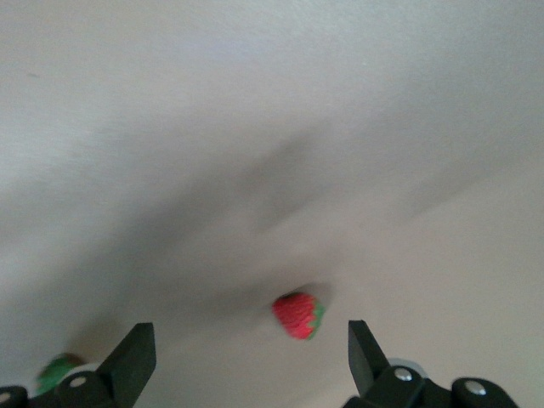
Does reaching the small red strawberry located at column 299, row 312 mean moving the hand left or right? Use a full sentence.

Horizontally, the small red strawberry located at column 299, row 312 is offset from the gripper to the right.

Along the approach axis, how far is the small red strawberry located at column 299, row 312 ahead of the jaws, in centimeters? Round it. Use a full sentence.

The forward distance from the fingertips along the approach axis to the small red strawberry located at column 299, row 312 is 7 cm.

